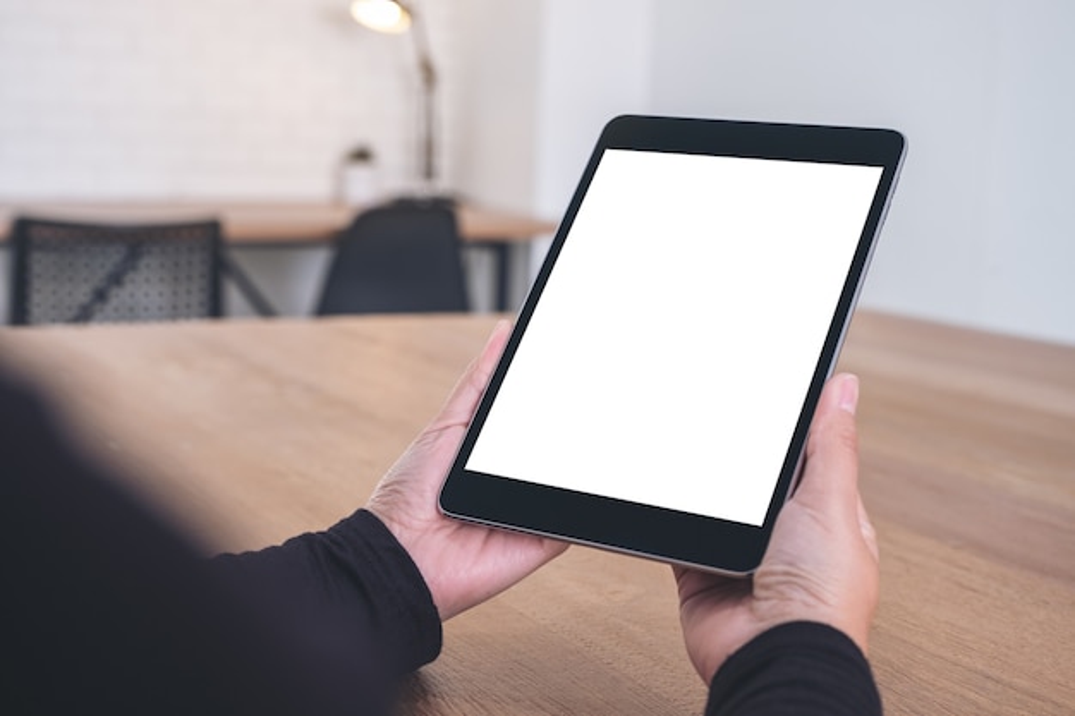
The camera is separated from the spot at pixel (x=170, y=600) by 0.78 metres.
In this image, the depth of the black chair at (x=114, y=272) is roughly 4.78 metres.
Between the spot at pixel (x=1044, y=7) and the spot at pixel (x=747, y=512), the one that lies farther from the camera is the spot at pixel (x=1044, y=7).
The straight-line distance between the spot at pixel (x=170, y=600) and the black chair at (x=114, y=272) is 4.09 metres.
The camera is separated from the spot at pixel (x=631, y=526) by 1.29 metres.
A straight line from the spot at pixel (x=747, y=512) to the spot at pixel (x=631, y=526) would be 0.08 metres long.
